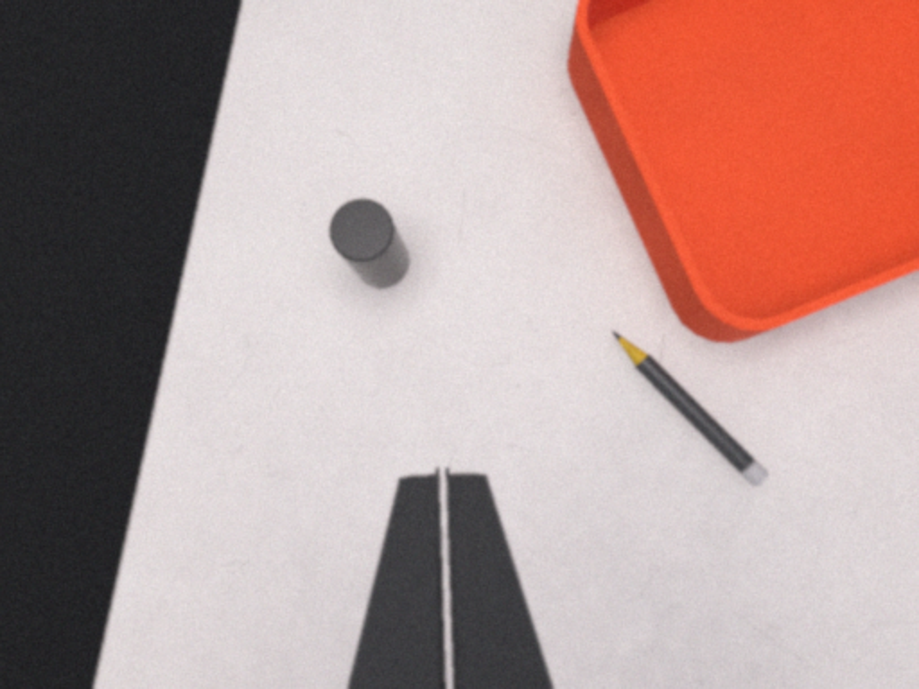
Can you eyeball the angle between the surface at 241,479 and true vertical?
90 degrees
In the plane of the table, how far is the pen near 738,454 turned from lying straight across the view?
46 degrees
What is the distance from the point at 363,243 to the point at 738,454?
18.8 centimeters
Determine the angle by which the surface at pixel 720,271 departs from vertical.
90 degrees
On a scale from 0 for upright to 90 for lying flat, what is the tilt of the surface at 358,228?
90 degrees
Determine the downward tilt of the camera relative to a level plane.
83 degrees
